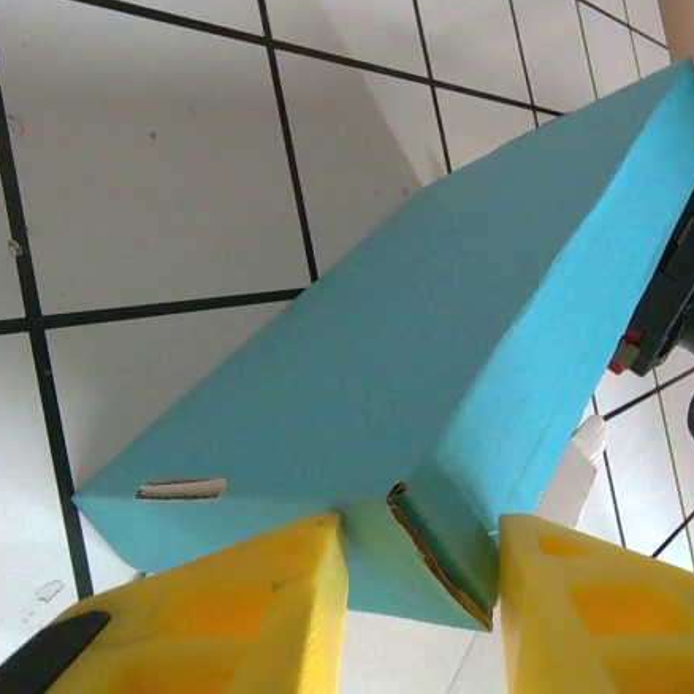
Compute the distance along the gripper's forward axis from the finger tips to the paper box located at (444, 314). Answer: About 47 millimeters.
